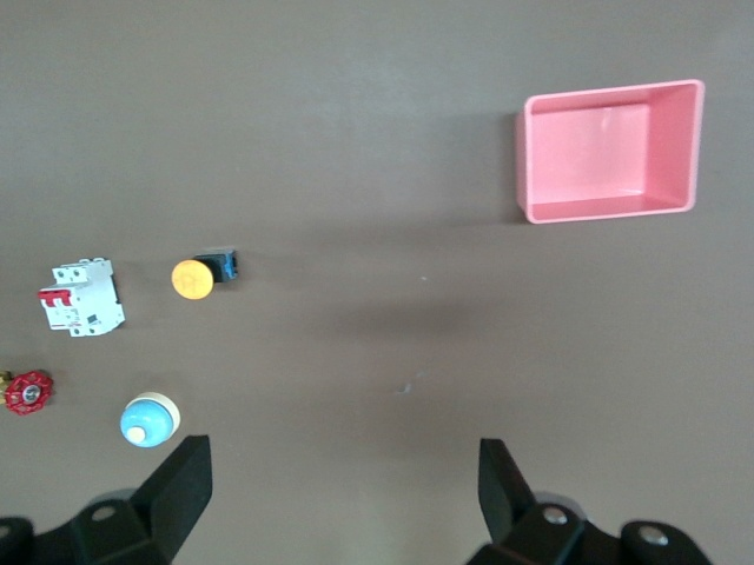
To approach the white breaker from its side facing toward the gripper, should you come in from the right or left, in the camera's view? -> Right.
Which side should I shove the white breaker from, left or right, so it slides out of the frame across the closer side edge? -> Right.
